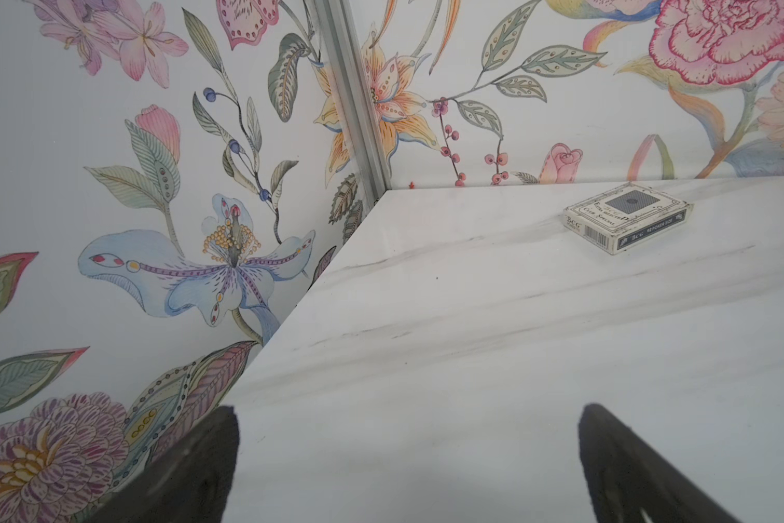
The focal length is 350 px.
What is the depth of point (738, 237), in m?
0.30
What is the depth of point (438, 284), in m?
0.33
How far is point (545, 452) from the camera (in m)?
0.19
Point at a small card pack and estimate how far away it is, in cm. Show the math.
Position in the image: (629, 216)
Endpoints: (579, 235), (674, 197)
Span in the image = √((674 - 579)² + (235 - 197)²) = 102 px
Real span ≈ 9.6 cm
Distance from the camera = focal length · real span / span in the image = 350 · 9.6 / 102 = 32.9 cm
